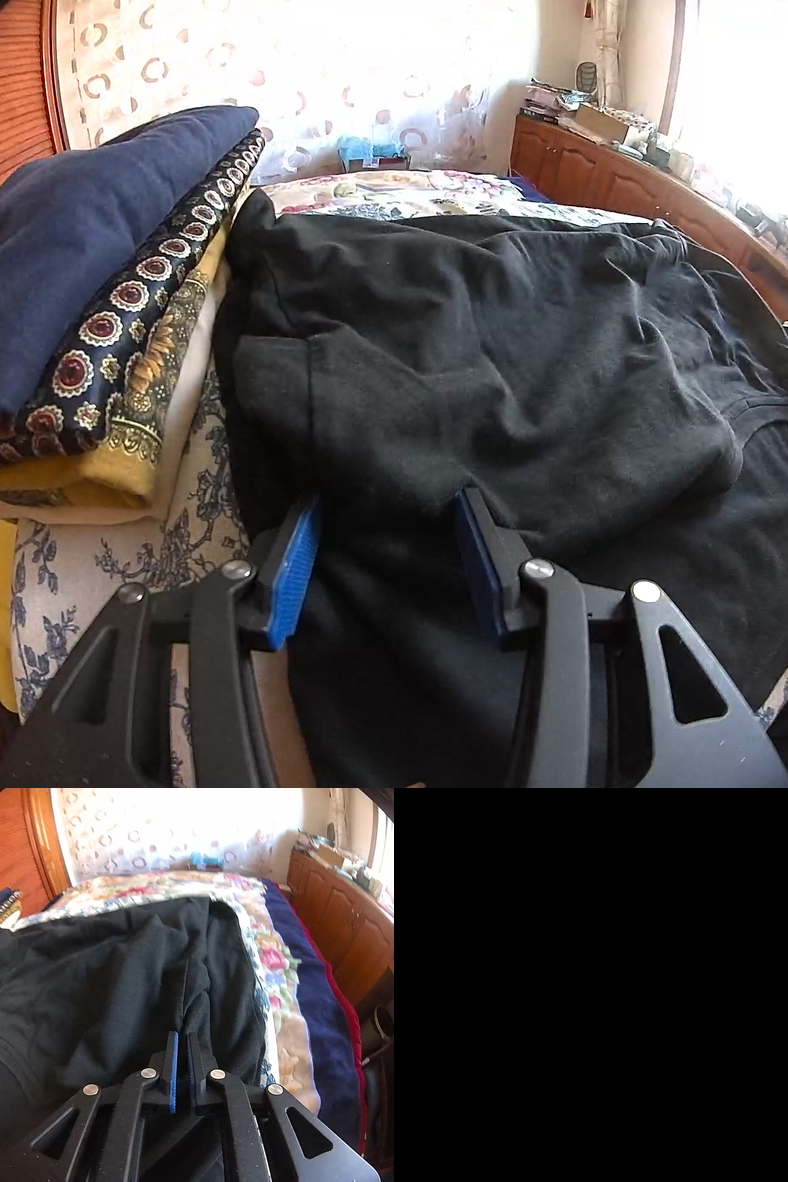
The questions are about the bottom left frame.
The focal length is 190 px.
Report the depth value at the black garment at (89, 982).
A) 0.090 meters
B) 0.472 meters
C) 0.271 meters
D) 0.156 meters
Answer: D)
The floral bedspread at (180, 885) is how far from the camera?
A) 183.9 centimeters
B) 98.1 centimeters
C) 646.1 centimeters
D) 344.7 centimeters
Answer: B)
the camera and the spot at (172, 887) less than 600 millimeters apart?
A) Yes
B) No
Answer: B)
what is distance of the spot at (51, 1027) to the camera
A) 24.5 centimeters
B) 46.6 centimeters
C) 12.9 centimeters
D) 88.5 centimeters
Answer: C)
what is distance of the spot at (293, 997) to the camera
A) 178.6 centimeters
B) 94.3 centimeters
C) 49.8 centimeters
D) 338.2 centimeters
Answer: C)
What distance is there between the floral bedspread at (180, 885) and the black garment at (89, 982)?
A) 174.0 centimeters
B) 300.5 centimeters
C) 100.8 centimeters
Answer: C)
